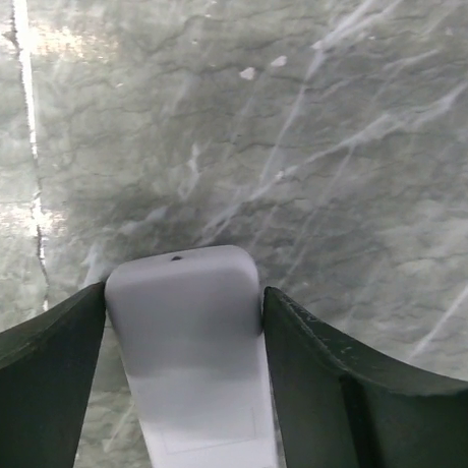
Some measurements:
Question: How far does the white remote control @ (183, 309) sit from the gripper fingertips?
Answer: 15 millimeters.

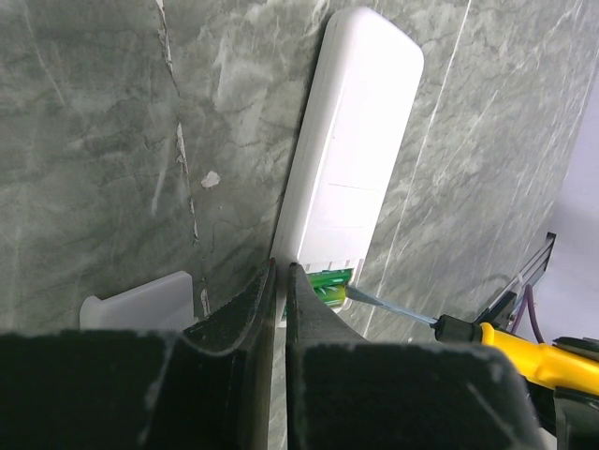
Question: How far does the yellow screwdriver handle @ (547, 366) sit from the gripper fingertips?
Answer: 127 millimeters.

